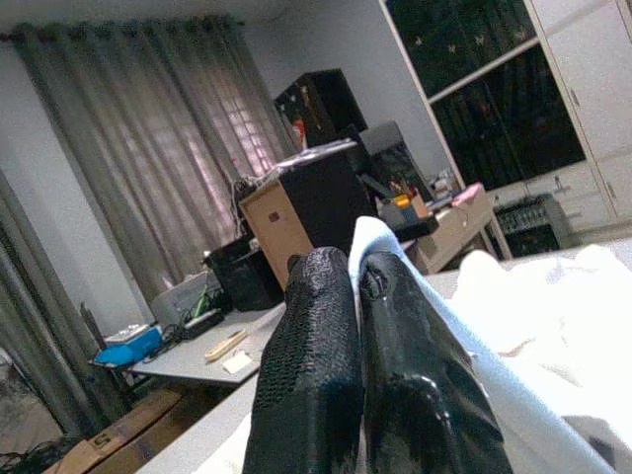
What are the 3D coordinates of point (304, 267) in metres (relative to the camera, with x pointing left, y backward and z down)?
(0.003, -0.083, 0.006)

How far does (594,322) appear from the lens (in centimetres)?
30.7

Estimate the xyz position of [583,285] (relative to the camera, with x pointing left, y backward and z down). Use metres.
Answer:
(-0.236, -0.354, 0.044)

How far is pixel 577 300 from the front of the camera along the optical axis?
335 millimetres

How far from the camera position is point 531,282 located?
1.185 ft

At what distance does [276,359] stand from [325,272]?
0.021 metres

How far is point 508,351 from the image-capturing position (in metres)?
0.304

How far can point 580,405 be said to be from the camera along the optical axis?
231 millimetres

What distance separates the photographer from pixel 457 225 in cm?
129.9

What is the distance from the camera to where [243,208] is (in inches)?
44.60

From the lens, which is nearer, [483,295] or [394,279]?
[394,279]

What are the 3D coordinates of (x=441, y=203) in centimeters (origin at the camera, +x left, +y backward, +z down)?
(-42.5, -137.8, -11.1)

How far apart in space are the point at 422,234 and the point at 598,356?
2.916 ft

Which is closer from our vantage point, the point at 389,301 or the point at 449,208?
the point at 389,301

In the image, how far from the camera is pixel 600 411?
22.4cm

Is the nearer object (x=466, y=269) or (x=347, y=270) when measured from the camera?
(x=347, y=270)

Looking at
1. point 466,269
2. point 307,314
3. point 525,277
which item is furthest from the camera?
point 466,269

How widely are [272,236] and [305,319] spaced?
102.9 centimetres

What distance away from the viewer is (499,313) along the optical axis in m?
0.350

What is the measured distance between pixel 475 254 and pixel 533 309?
5.40 inches

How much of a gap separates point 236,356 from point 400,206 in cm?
67.6

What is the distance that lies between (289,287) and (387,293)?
0.020 m

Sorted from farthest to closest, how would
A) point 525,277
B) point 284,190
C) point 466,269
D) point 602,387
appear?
point 284,190, point 466,269, point 525,277, point 602,387
